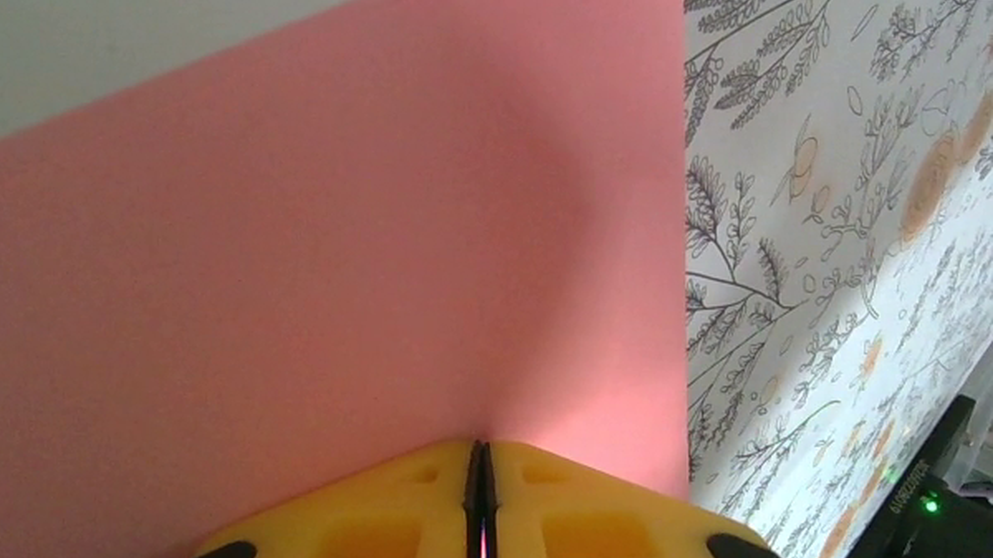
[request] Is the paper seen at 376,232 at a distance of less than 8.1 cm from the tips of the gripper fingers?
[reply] yes
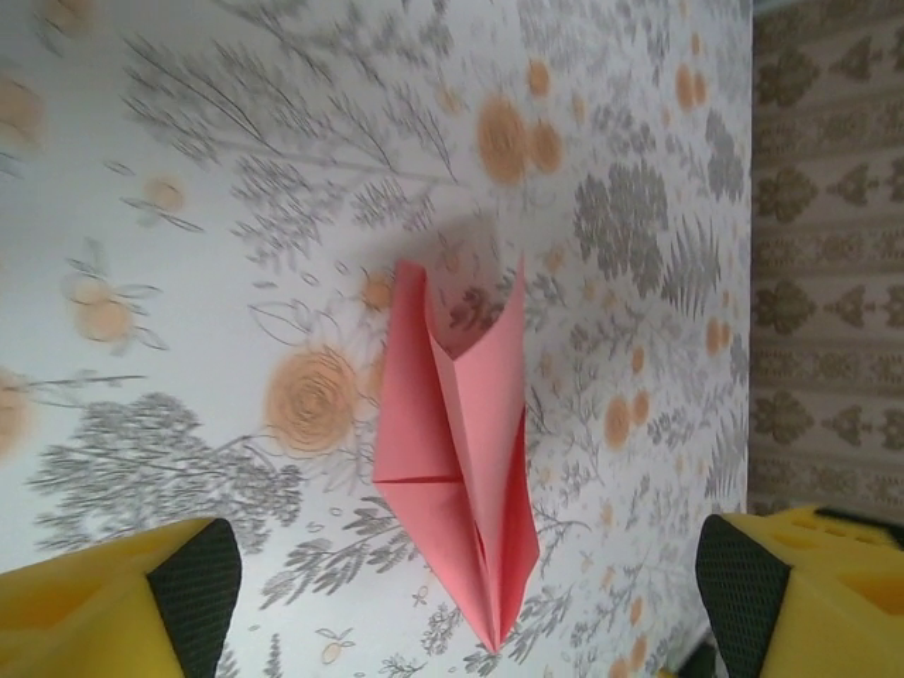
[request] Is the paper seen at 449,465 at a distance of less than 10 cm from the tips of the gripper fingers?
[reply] no
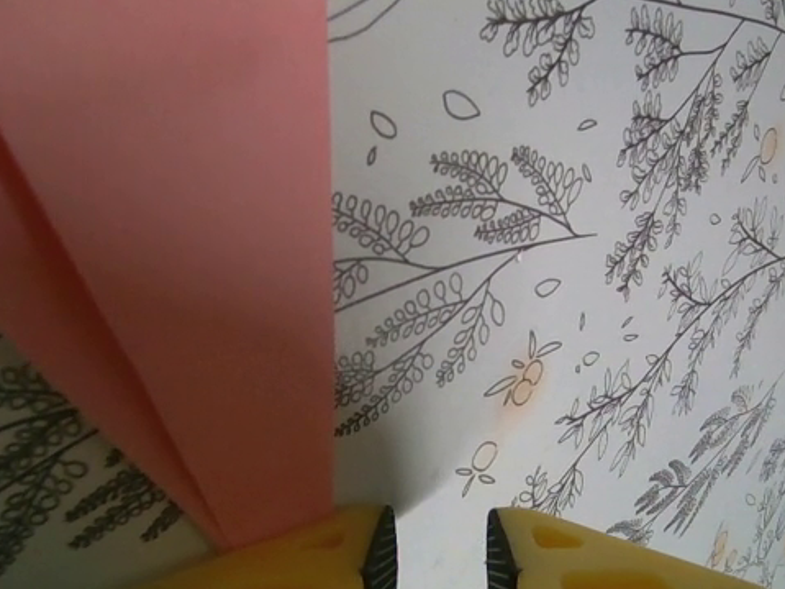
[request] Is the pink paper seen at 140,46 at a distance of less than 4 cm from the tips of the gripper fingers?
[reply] no
